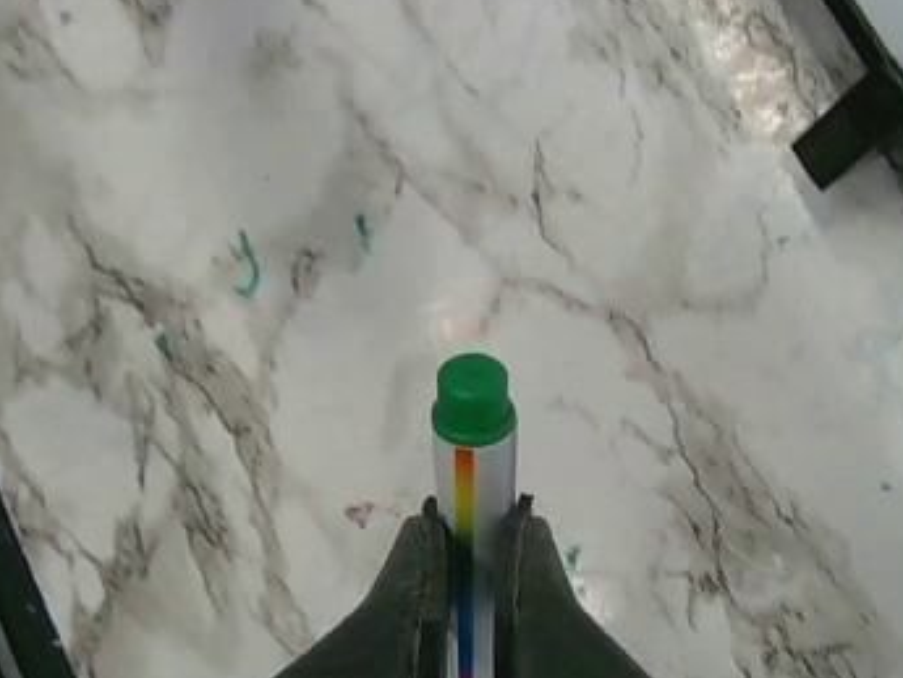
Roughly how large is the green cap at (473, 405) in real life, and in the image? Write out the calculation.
Real size: about 1.1 cm
Edge pixels: (473, 354), (473, 446)
Apparent size = 446 - 354 = 92 px
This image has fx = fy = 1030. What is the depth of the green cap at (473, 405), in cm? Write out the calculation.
Distance = focal length * real size / apparent size = 1030 * 1.1 / 92 = 12.3 cm
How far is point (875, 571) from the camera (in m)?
0.247
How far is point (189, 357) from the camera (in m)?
0.296
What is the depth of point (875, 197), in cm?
24.5
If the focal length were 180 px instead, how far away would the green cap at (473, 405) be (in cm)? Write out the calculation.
Distance = focal length * real size / apparent size = 180 * 1.1 / 92 = 2.2 cm
